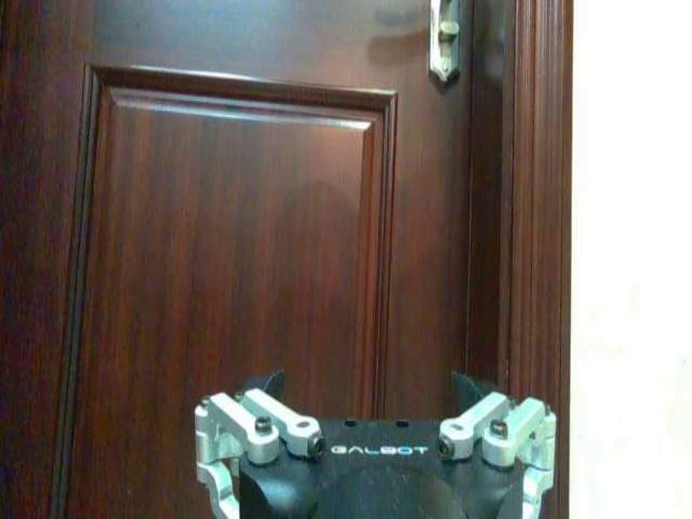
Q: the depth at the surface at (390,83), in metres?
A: ~0.517 m
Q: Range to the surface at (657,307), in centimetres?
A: ~42.2 cm
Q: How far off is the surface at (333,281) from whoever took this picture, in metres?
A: ~0.497 m
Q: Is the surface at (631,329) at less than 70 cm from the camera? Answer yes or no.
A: yes
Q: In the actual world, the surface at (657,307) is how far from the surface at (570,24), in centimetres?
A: ~27.7 cm
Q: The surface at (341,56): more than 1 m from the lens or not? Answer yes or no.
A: no
